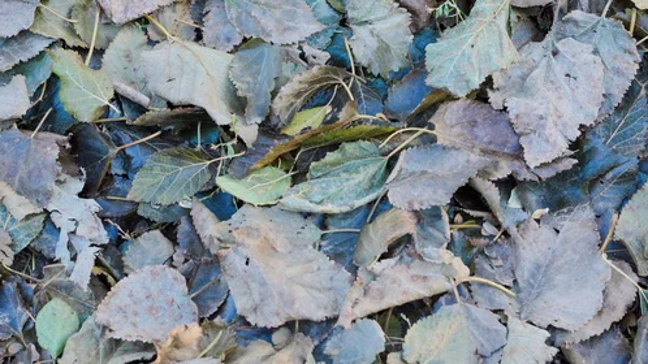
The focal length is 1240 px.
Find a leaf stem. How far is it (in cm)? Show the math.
Position in the image: (94, 37)
Edges: (87, 65), (99, 7)
Apparent size = √((99 − 87)² + (65 − 7)²) = 59 px
Actual size ≈ 3.5 cm
Distance from the camera = focal length × actual size / apparent size = 1240 × 3.5 / 59 = 73.6 cm
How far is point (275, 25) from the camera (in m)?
0.723
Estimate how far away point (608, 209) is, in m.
0.695
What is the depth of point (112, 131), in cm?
72.0
